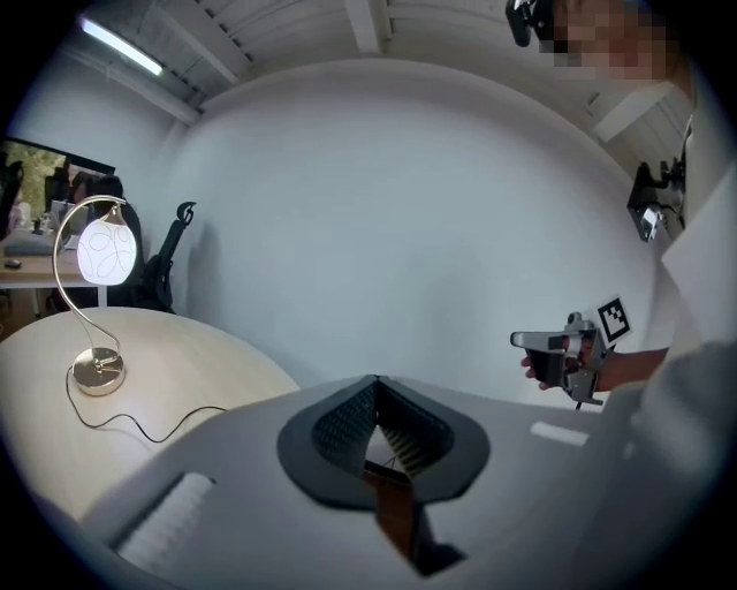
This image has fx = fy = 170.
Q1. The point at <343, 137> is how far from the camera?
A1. 826 millimetres

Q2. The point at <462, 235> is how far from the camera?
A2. 722 millimetres

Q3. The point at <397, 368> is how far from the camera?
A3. 787 millimetres

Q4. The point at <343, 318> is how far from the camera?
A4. 840 millimetres

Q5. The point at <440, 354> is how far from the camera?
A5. 746 millimetres

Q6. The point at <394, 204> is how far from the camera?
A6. 786 millimetres

